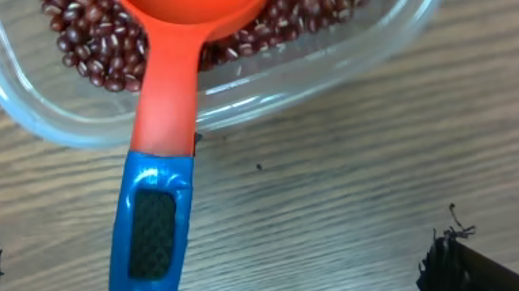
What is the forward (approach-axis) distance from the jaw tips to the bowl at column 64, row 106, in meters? 0.074
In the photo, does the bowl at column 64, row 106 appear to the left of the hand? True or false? True.
